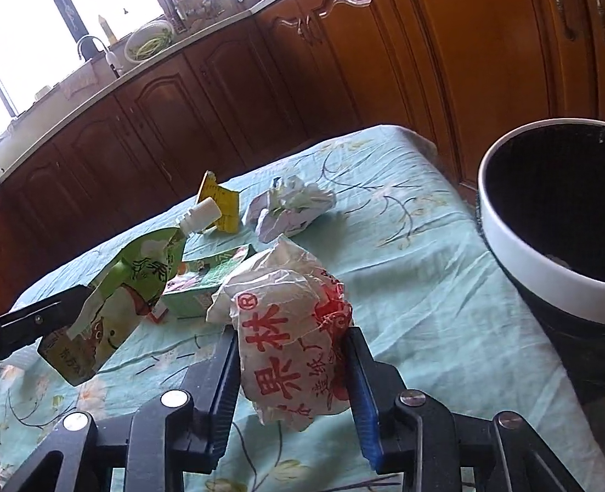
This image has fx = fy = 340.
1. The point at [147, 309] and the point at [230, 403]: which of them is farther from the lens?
In this photo, of the point at [147, 309] and the point at [230, 403], the more distant one is the point at [147, 309].
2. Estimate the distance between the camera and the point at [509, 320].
In this image, the depth of the point at [509, 320] is roughly 15.9 cm.
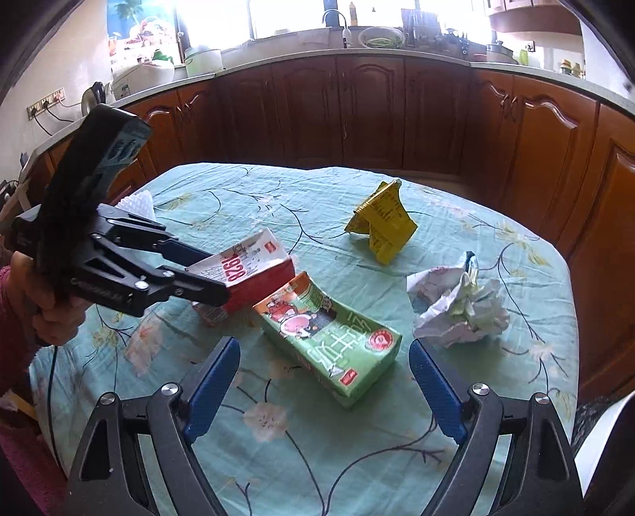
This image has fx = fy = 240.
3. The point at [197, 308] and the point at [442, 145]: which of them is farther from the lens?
In this photo, of the point at [197, 308] and the point at [442, 145], the more distant one is the point at [442, 145].
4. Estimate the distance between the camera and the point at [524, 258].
In this image, the depth of the point at [524, 258] is roughly 18.9 cm.
